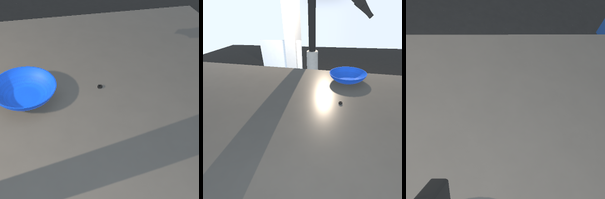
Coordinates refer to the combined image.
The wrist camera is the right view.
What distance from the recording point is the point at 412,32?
5.407 feet

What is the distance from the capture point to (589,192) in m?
0.423

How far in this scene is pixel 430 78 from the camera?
49.9cm

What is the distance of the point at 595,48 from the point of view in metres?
0.667

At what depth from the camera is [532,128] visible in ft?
1.568

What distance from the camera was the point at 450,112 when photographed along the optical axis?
0.465m

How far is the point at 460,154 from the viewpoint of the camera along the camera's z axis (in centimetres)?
42.3

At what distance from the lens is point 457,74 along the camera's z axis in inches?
20.39

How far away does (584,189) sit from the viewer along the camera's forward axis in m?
0.424
